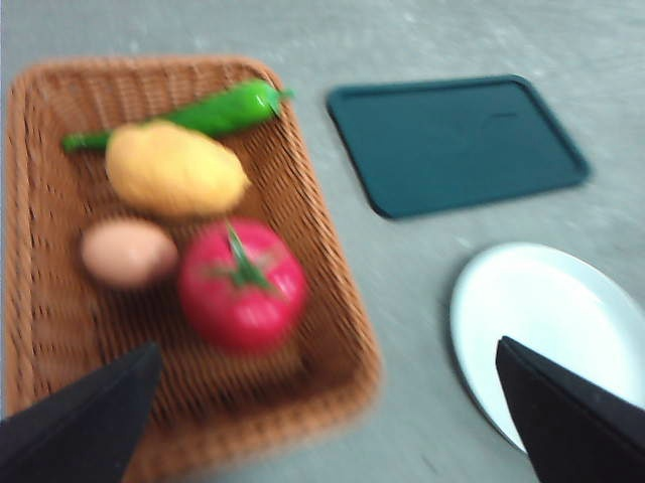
Prompt: Which one, up or down in the camera frame, makes the tool point straight at the green pepper?
Response: The answer is up.

Prompt: Check whether the egg sits less than 8.7 centimetres away from the jaw tips. (Y/N)
Response: N

Prompt: How much does the wrist need to advance for the fingertips to be even with the wicker basket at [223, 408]?
Response: Approx. 13.5 centimetres.

Prompt: Should the end effector go left or right so it's aligned with the yellow fruit?
Response: Left!

Prompt: left/right distance from the fingertips to the green pepper
Response: 6.0 centimetres to the left, more or less.

Prompt: how much further does the gripper need to advance to be level with the green pepper
Response: Something like 26.0 centimetres.

Prompt: what sideways move puts the gripper in line with the wicker basket?
Response: I'd say 7.0 centimetres to the left.

